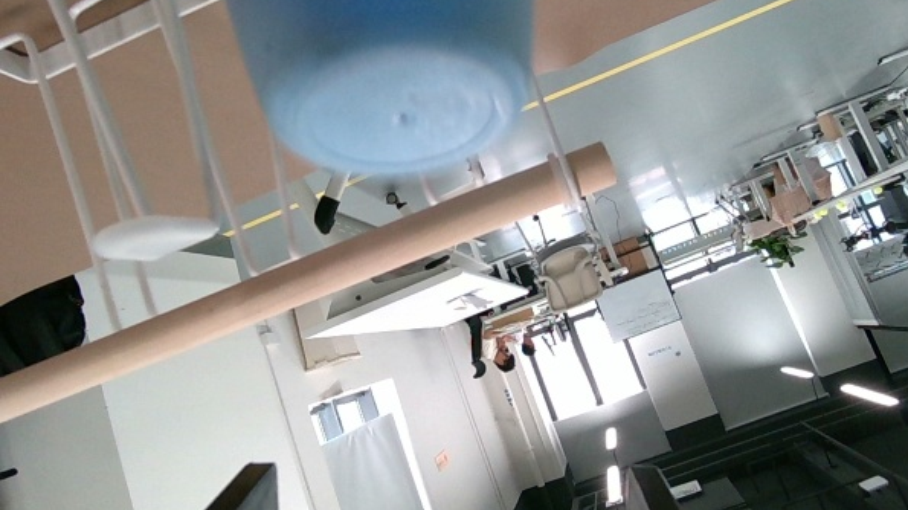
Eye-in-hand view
Q: how far are the fingertips from the cup @ (383, 32)? -> about 11.6 centimeters
From the tips of the fingers, how far forward along the approach axis is the wooden dowel @ (307, 293)? -> about 2.5 centimeters
Report the horizontal and vertical correction that brings the gripper in line with the wooden dowel @ (307, 293). -> left 4.8 centimeters and up 4.7 centimeters
